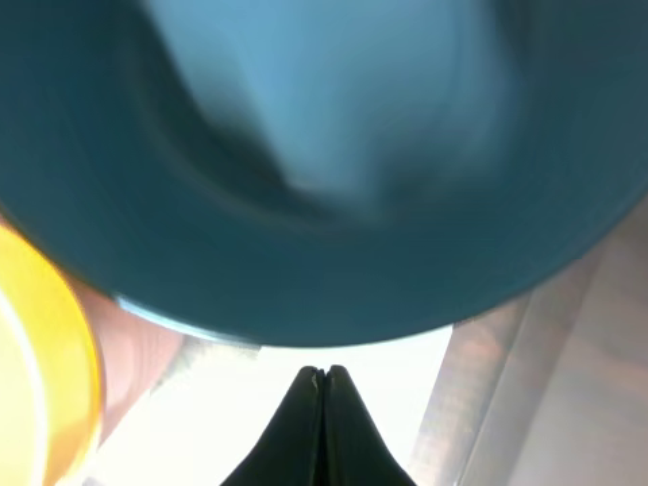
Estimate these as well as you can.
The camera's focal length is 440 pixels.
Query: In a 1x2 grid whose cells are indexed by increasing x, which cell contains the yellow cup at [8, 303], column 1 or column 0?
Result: column 0
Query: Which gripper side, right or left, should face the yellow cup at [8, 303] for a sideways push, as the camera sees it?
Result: left
